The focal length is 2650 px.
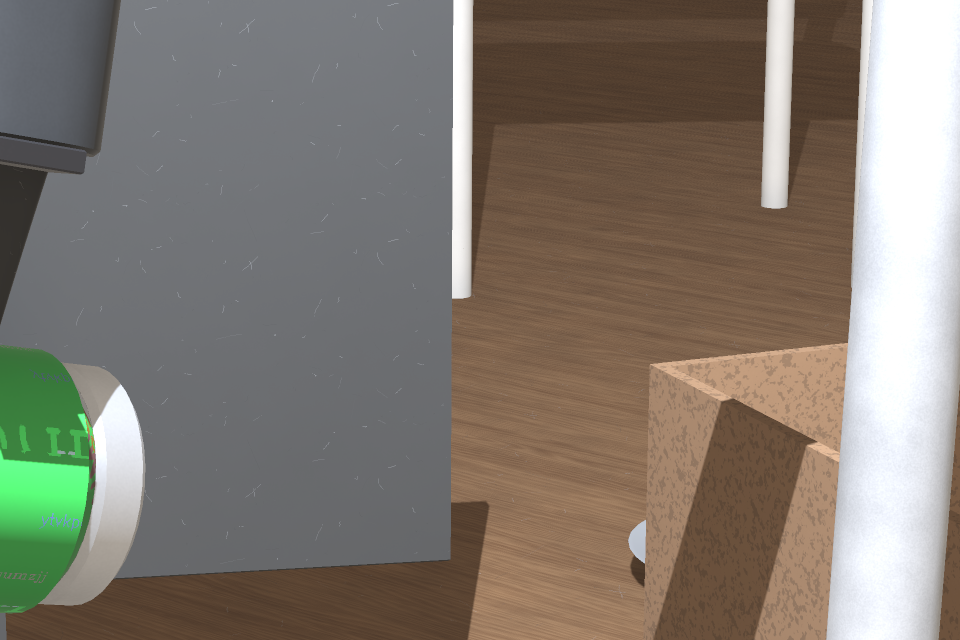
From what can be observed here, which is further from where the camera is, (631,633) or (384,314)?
(631,633)

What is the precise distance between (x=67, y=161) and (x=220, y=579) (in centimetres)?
102.8

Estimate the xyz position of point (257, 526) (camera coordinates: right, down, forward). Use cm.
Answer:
(-11.2, 10.4, 133.7)

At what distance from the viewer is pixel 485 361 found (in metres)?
2.168

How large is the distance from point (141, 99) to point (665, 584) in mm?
349

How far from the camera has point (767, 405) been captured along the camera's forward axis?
132.6 centimetres

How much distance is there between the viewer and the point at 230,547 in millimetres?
1337

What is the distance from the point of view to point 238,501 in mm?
1332

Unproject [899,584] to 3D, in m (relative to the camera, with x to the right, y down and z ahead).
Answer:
(0.152, 0.096, 0.961)

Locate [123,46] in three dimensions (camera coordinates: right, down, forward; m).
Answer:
(-0.171, -0.131, 1.267)

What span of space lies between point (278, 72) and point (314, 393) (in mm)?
163

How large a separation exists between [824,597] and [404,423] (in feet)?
0.876

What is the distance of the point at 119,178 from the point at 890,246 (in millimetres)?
472

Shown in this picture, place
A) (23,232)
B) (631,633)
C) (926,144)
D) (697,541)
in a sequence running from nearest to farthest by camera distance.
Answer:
(23,232), (926,144), (697,541), (631,633)

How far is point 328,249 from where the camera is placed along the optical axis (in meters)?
1.310

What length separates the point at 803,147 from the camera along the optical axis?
3.149 metres

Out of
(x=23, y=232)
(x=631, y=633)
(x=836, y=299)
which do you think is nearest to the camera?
(x=23, y=232)

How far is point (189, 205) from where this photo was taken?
129.2cm

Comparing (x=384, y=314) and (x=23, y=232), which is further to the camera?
(x=384, y=314)

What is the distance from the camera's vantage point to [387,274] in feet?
4.327

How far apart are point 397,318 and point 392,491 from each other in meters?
0.091

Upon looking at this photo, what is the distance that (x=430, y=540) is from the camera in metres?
1.357

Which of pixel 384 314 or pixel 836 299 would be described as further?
pixel 836 299
